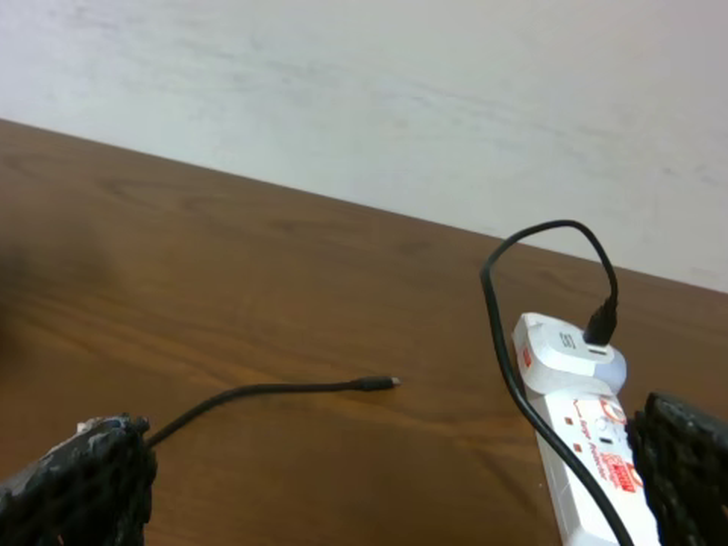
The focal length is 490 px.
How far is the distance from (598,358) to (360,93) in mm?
386

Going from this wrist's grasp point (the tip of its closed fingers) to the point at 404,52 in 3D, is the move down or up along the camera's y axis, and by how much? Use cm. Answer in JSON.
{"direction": "up", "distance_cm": 27.6}

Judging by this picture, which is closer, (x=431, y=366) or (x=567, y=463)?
(x=567, y=463)

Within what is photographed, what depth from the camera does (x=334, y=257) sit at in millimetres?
489

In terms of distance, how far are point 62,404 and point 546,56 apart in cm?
53.3

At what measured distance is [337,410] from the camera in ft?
1.046

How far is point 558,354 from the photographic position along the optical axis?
1.098 feet

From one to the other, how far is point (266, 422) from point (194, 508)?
6.5 centimetres

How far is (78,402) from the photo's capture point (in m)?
0.288

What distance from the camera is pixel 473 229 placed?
2.047 feet

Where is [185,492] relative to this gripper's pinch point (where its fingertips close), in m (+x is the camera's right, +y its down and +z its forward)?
(-0.093, 0.078, 0.159)

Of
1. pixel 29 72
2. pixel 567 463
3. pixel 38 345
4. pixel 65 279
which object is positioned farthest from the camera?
pixel 29 72

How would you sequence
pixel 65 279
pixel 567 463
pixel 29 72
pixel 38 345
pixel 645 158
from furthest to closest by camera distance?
pixel 29 72 > pixel 645 158 > pixel 65 279 > pixel 38 345 > pixel 567 463

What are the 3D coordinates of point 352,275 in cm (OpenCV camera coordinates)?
(-1.0, 0.2, 46.6)

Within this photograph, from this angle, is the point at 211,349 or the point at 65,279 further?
the point at 65,279

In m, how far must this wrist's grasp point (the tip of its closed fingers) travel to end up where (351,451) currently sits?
0.212

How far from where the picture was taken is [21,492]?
0.069m

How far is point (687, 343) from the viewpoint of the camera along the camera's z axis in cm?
48.9

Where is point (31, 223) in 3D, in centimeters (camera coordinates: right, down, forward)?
(-29.5, -4.4, 43.9)

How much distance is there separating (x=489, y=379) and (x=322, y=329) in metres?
0.134

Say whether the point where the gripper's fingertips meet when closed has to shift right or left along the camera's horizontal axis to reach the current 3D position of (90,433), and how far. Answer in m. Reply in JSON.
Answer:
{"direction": "left", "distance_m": 0.050}

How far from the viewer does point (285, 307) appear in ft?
1.325

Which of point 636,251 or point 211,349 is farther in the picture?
point 636,251

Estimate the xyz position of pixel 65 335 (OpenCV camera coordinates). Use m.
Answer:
(-0.199, 0.042, 0.331)

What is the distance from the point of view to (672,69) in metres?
0.507

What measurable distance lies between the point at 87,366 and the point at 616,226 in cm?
57.5

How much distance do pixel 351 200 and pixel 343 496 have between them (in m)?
0.417
